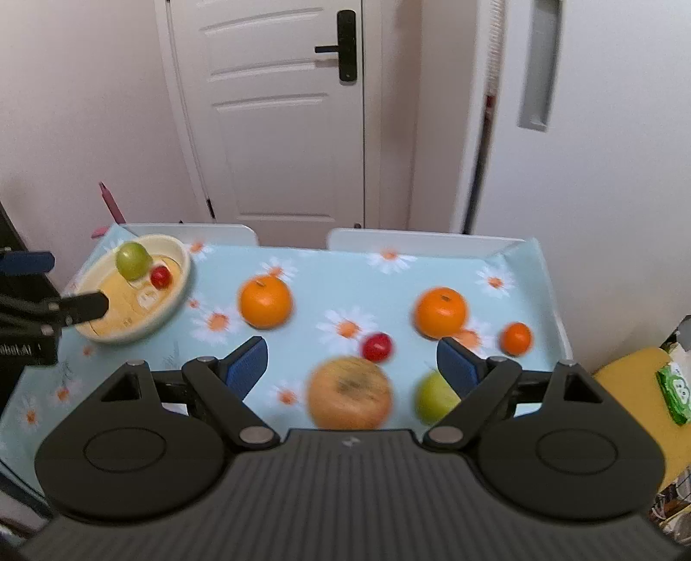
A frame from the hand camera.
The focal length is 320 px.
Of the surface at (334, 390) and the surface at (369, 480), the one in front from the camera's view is the surface at (369, 480).
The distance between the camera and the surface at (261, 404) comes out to 279 millimetres.
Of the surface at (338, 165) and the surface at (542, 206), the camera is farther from the surface at (338, 165).
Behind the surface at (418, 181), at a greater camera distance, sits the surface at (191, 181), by 346 millimetres.
